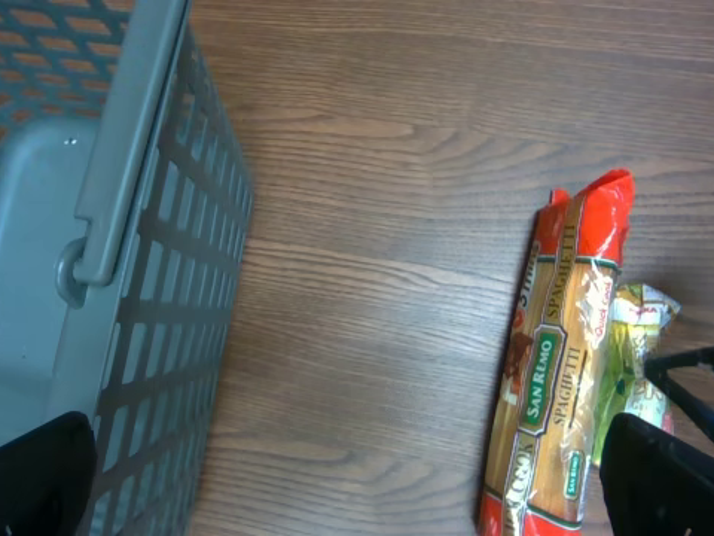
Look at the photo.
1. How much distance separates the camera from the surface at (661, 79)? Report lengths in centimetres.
About 42.5 centimetres
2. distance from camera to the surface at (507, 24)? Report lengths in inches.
About 17.3 inches
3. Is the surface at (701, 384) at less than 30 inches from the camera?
Yes
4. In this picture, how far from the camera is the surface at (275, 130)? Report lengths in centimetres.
About 43.7 centimetres
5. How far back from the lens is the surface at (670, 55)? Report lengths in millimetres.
About 427 millimetres
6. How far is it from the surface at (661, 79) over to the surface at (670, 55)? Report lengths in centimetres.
About 2.4 centimetres
